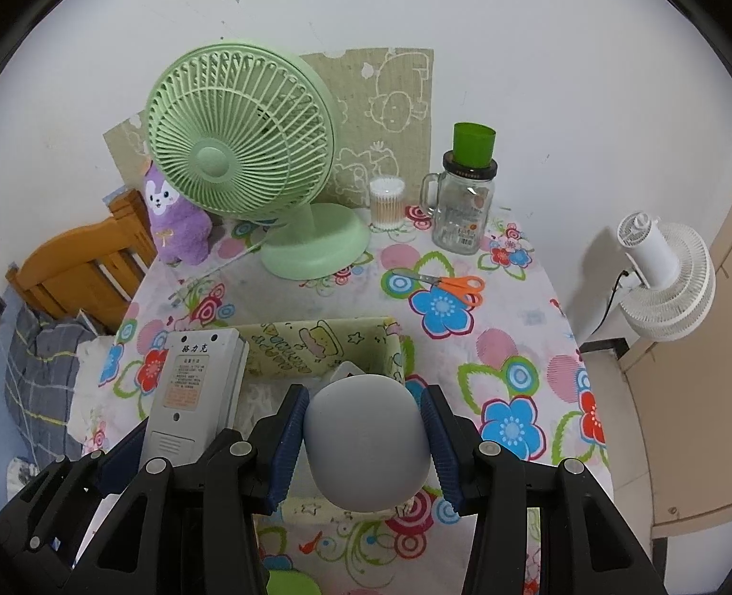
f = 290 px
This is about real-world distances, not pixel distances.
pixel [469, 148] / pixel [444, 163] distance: 43 millimeters.
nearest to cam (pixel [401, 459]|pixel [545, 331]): Pixel [401, 459].
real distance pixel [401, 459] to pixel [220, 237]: 527 millimeters.
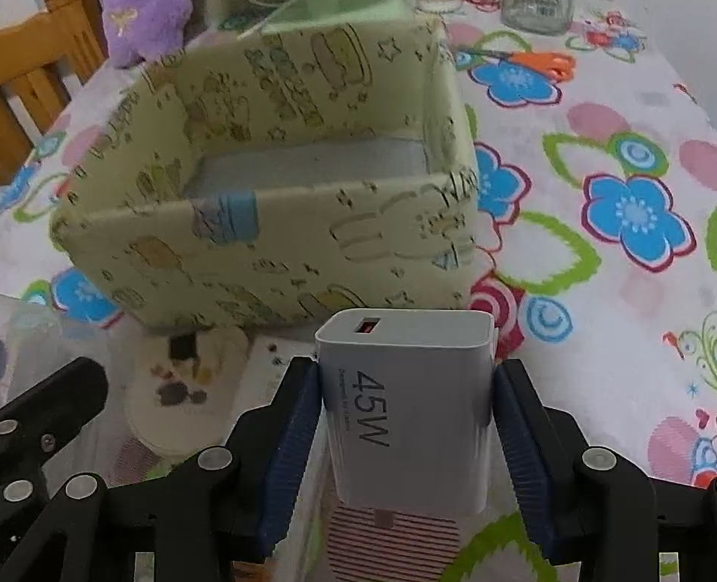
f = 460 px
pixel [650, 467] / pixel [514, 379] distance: 140 millimeters.
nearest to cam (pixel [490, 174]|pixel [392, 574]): Pixel [392, 574].
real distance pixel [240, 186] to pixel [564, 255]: 213 millimeters.
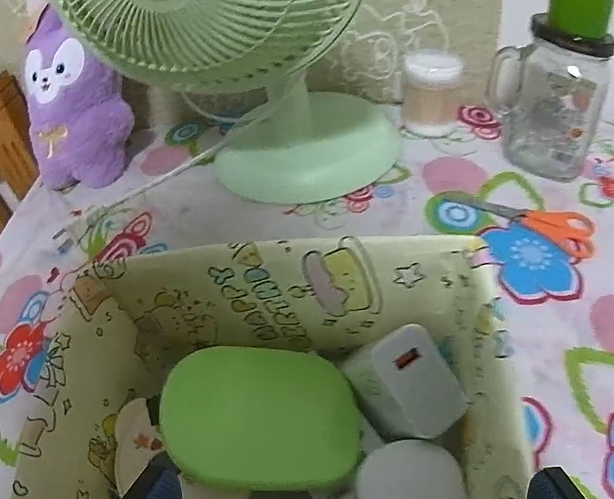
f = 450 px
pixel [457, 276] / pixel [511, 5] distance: 360 millimeters.
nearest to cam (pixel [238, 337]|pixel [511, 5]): Pixel [238, 337].
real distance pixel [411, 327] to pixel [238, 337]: 97 millimeters.
